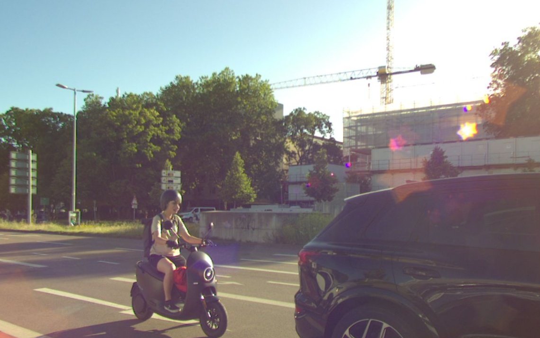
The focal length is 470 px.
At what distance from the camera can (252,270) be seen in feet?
35.0

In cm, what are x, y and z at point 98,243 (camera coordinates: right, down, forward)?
(-722, 305, 1961)

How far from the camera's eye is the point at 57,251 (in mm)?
16346

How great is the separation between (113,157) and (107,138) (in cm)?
315

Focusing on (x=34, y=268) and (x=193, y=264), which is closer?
(x=193, y=264)

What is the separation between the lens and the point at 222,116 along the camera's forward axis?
261ft

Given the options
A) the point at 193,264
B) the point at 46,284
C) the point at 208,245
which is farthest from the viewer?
the point at 46,284

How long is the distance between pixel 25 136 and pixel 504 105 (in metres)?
69.1

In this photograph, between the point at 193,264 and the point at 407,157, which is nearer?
the point at 193,264

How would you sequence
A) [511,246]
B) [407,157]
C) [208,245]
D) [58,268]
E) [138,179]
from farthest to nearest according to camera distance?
1. [138,179]
2. [407,157]
3. [58,268]
4. [208,245]
5. [511,246]

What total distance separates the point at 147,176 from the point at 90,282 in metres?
54.8

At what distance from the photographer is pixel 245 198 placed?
40.8 m

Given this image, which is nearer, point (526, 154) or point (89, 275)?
point (89, 275)

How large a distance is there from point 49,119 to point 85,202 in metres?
18.1

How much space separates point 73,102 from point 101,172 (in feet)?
104

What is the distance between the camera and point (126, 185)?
65.0 meters

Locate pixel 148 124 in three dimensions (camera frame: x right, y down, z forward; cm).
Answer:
(-1677, -580, 6486)

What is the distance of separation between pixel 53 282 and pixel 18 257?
5.90 meters

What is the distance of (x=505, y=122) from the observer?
6238 centimetres

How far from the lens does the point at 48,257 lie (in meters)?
14.1

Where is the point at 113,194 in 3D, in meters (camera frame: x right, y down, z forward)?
(-20.25, 3.22, 60.55)

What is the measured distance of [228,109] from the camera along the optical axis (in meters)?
80.3

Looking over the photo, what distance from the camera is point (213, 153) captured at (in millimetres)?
75102
